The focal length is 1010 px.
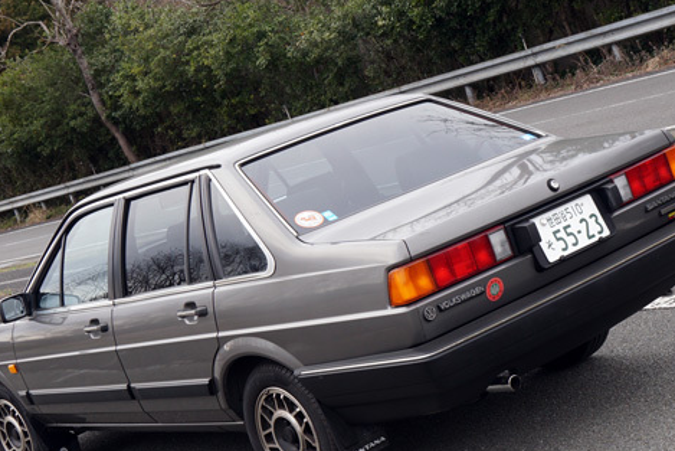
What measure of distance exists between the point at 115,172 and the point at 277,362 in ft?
85.9

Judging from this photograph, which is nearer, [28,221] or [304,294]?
[304,294]

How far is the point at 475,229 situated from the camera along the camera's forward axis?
3.95 m

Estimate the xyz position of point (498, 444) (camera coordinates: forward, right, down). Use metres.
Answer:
(4.47, 0.73, 0.99)

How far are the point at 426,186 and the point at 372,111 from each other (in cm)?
79

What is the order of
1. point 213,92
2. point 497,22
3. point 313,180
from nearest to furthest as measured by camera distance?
point 313,180 → point 497,22 → point 213,92

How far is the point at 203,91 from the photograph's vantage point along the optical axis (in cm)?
2951

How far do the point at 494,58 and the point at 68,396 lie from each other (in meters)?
19.7

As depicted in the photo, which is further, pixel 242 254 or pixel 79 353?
pixel 79 353

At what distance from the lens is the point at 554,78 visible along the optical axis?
21798mm

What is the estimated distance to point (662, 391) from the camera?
180 inches

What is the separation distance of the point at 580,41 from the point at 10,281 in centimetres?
1227

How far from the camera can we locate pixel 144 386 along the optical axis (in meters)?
5.07

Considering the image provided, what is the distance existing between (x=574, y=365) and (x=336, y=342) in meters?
1.85

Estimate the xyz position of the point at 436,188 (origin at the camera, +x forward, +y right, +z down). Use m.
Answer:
(4.45, 0.44, -0.17)

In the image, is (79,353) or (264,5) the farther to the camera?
(264,5)

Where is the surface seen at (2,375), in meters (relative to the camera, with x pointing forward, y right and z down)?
(6.14, -2.03, 0.91)

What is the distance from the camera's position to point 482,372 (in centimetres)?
385

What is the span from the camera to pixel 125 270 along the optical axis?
5135 mm

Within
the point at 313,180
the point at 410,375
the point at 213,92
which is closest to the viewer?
the point at 410,375

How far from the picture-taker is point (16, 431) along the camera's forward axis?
624 centimetres

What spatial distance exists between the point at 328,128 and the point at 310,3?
23.5 meters

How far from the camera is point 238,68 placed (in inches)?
1101
